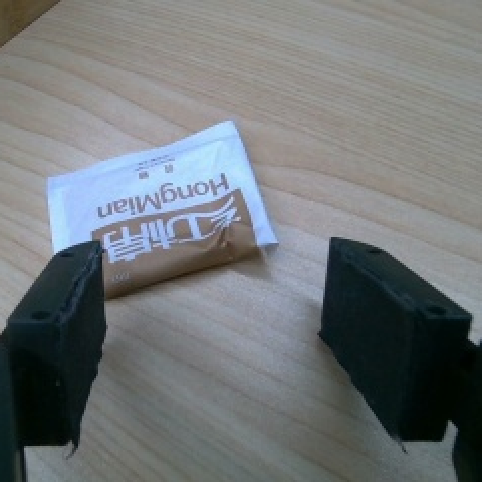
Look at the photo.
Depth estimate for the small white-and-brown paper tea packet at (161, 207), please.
Approx. 12.4 cm.

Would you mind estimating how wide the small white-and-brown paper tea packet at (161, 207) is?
Approx. 6.0 cm.

